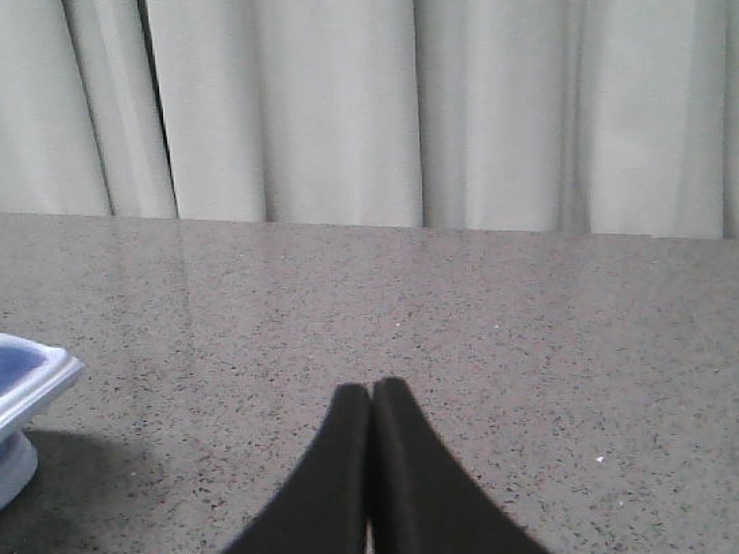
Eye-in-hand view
- 28 in — is the spot at pixel column 275, row 398 closer than that to the camera?
= yes
- What distance is the spot at pixel column 724, row 99 from the camera at? Report lengths in inches. Just the number.
= 23.5
- Please report the distance between the lens and the spot at pixel column 88, row 76. Report lengths in inches. Just the number.
= 26.6
- Where along the depth axis is the spot at pixel column 459, row 185, counting from the camera? Report lengths in inches. Just the number.
= 26.5
- Estimate, in the real 3D scene, the distance from the spot at pixel column 88, row 76 to the spot at pixel column 275, row 398. Report lengths in inches. Just the number.
= 17.6
- Find the distance between the spot at pixel column 500, row 197 and the camera. Report lengths in inches. Just the number.
= 25.9
- What's the depth to the spot at pixel column 519, row 235? Report lengths in inches. Just the number.
= 25.8
